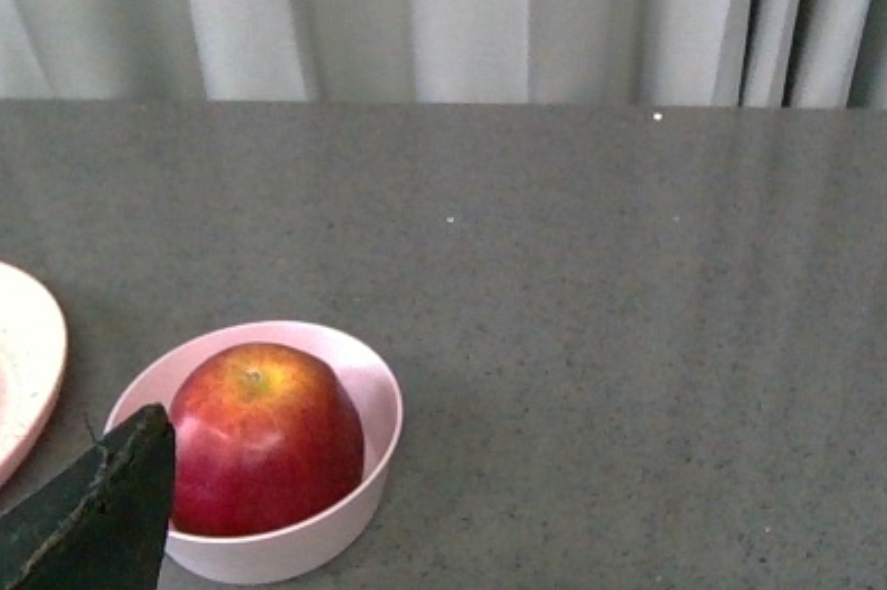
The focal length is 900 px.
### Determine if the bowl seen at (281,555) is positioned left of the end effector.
yes

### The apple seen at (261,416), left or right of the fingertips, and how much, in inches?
3.3 inches left

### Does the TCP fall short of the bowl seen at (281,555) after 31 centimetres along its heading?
no

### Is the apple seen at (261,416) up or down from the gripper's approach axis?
down

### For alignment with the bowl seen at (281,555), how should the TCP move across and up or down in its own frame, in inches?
3.0 inches left and 7.8 inches down

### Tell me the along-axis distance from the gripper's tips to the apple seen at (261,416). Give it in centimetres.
17.3 centimetres

